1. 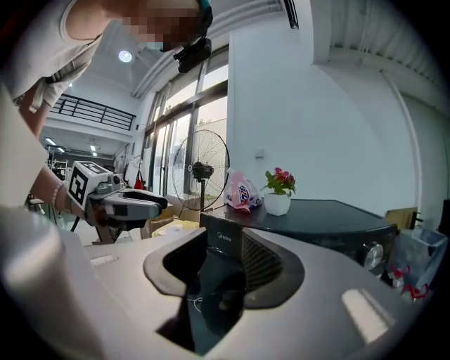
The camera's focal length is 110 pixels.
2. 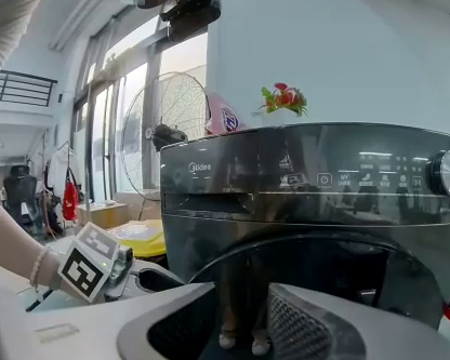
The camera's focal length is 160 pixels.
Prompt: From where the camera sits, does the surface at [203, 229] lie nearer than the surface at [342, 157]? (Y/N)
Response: N

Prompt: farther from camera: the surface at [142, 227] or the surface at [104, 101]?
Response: the surface at [104, 101]

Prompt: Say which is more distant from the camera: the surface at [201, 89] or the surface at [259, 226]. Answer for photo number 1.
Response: the surface at [201, 89]

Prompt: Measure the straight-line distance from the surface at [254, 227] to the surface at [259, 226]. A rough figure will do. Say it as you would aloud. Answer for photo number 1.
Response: eleven millimetres

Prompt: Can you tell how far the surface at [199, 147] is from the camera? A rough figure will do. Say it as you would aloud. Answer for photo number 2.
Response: two hundred seventy-six millimetres

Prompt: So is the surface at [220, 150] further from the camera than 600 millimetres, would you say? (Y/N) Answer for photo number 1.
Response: Y

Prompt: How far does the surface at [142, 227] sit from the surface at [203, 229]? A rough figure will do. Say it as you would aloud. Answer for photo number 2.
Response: six hundred nineteen millimetres

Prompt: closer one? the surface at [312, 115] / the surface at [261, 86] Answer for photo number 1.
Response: the surface at [312, 115]

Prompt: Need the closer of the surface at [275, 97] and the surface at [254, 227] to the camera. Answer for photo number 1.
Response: the surface at [254, 227]

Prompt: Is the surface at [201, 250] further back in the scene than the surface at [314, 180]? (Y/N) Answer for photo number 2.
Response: Y

